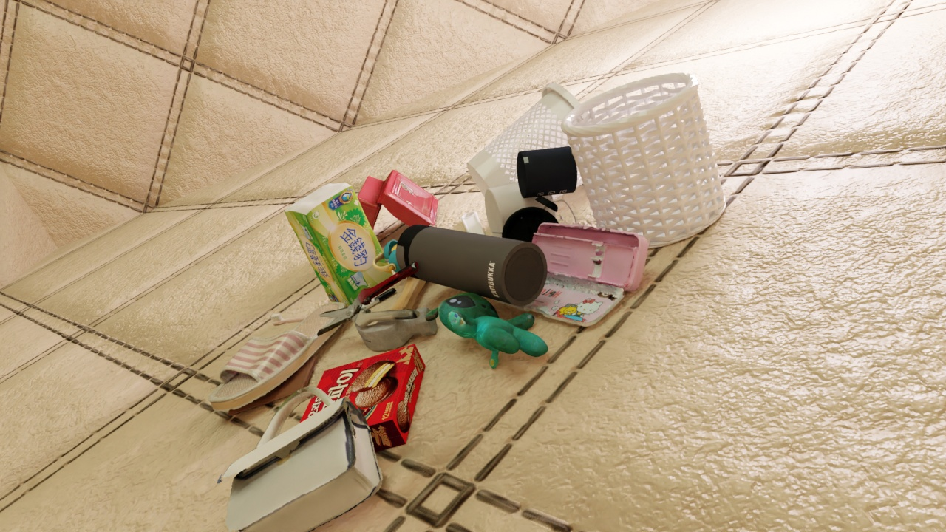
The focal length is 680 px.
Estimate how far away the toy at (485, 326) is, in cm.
84.6
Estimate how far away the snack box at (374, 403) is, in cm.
82.5
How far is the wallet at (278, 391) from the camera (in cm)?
99.0
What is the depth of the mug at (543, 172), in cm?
104.5
